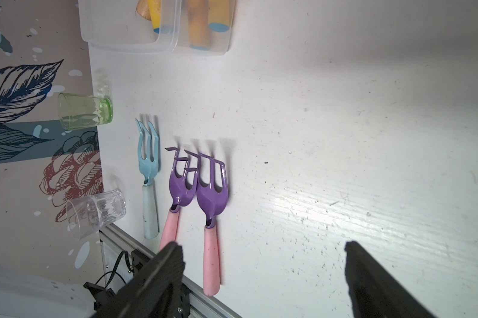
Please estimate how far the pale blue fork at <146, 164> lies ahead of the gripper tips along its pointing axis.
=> 26.4 centimeters.
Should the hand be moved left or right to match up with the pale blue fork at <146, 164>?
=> Left.
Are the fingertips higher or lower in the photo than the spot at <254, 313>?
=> Higher.
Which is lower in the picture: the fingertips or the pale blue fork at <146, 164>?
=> The fingertips.
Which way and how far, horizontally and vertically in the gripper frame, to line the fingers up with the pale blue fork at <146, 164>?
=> Left 22.0 centimeters / down 13.0 centimeters.
